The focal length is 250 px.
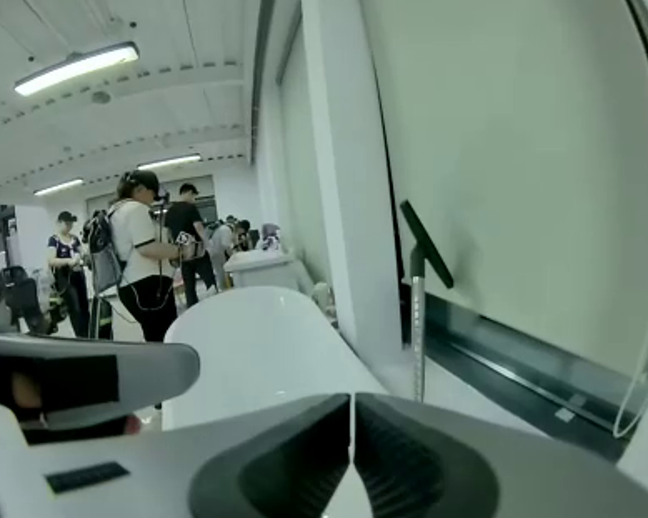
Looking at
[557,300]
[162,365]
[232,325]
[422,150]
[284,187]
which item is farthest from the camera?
[284,187]

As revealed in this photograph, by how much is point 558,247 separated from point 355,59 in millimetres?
930

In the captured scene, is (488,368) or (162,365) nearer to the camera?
(162,365)

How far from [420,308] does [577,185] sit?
1.339ft

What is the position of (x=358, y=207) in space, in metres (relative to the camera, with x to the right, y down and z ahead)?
(0.121, -0.183, 0.870)

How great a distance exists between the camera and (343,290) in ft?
3.144

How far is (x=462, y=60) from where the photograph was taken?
1.476 ft

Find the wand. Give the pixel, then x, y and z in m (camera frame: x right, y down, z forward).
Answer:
(417, 320), at (0.216, 0.145, 0.551)

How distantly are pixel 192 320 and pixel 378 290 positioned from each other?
904 millimetres

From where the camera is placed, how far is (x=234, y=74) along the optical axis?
8.375 feet

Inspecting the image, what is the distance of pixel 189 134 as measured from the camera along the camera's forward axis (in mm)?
4370

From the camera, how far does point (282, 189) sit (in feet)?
8.823

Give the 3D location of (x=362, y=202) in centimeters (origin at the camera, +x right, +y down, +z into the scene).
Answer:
(13.3, -20.2, 87.1)

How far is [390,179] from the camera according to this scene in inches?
34.80

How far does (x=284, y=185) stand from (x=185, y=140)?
3.175 m

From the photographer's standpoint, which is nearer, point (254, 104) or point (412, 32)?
point (412, 32)

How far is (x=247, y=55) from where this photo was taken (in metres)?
2.143

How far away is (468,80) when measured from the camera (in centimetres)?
45.1
